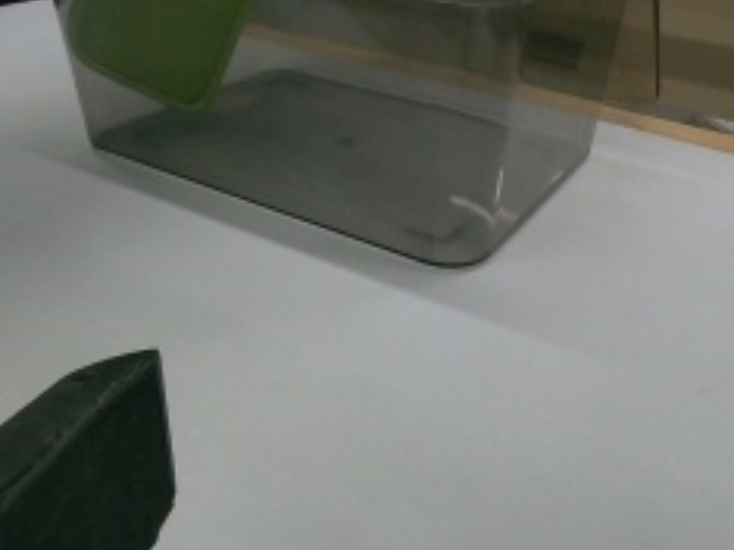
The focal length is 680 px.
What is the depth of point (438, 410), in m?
0.21
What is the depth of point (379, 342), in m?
0.23
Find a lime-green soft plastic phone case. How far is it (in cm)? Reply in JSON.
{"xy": [160, 10], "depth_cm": 26.9}
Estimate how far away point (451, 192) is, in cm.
24.9
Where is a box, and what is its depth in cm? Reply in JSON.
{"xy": [363, 92], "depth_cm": 24.0}
